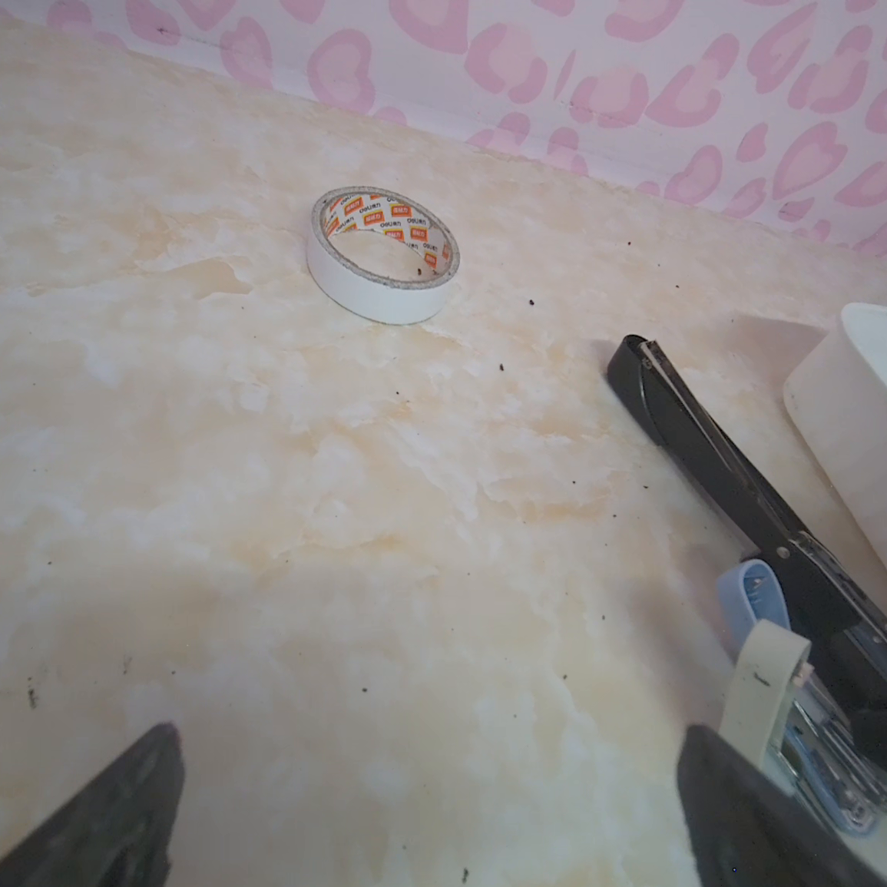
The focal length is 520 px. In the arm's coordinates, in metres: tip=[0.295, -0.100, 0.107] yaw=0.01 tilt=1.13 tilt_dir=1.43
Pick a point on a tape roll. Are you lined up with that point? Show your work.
Tape roll: at (385, 299)
Spot straight below the gripper: (330, 810)
Gap right in the image ≈ 0.005 m
Gap up in the image ≈ 0.225 m
Image right, in the arm's axes = (cos(yaw), sin(yaw)) = (cos(0.01), sin(0.01)) = (1.000, 0.010)
Image up, in the arm's axes = (-sin(yaw), cos(yaw)) = (-0.010, 1.000)
Move = gap right · image right + gap up · image up = 0.005 · (1.000, 0.010) + 0.225 · (-0.010, 1.000) = (0.003, 0.225) m
Target = tip + move = (0.295, -0.100) + (0.003, 0.225) = (0.298, 0.125) m
Distance to move = √(0.003² + 0.225²) = 0.225 m
Lined up (within 0.02 m)? 0.225 ≥ 0.02, so no
